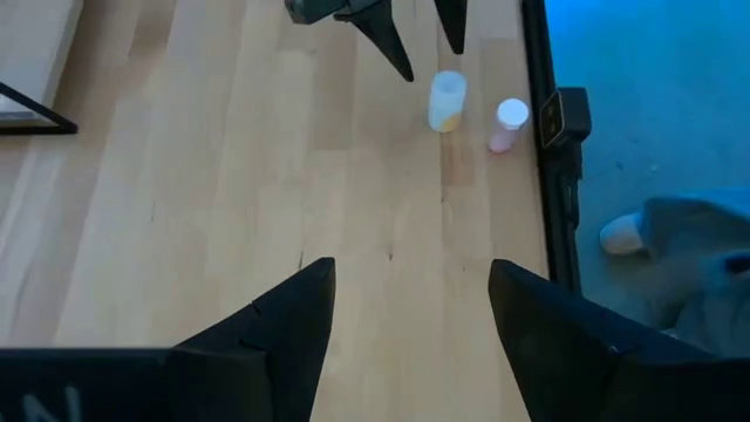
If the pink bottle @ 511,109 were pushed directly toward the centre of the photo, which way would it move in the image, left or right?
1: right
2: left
2
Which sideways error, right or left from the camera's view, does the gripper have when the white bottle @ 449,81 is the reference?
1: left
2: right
1
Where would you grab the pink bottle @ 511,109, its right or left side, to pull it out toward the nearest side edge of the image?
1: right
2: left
1
